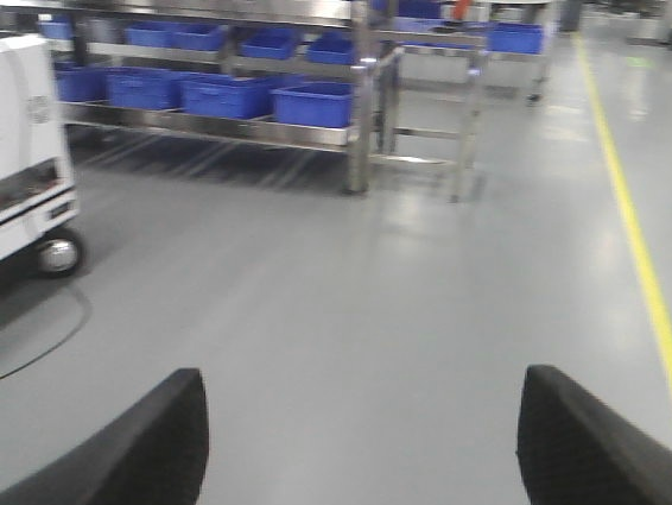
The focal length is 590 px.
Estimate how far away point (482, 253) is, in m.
2.364
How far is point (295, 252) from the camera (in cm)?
232.5
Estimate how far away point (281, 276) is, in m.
2.158
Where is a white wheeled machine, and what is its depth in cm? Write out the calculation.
Pixel: (30, 153)
Edges: (42, 38), (42, 275)
Apparent span = 275 - 38 = 237 px
Real span ≈ 78.3 cm
Distance from the camera = focal length · real span / apparent span = 590 · 78.3 / 237 = 194.9 cm
